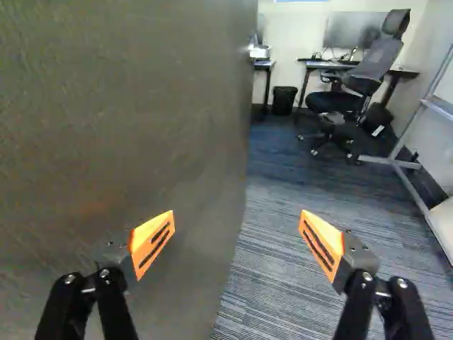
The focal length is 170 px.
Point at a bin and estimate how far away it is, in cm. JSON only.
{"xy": [284, 99], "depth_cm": 262.7}
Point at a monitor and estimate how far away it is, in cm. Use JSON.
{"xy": [350, 29], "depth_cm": 199.4}
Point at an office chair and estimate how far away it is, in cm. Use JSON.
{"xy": [346, 95], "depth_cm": 168.4}
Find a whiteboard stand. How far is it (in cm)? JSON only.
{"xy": [408, 183], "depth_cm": 133.1}
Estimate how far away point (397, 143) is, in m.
1.503
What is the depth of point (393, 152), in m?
1.548
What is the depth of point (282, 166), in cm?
170.4
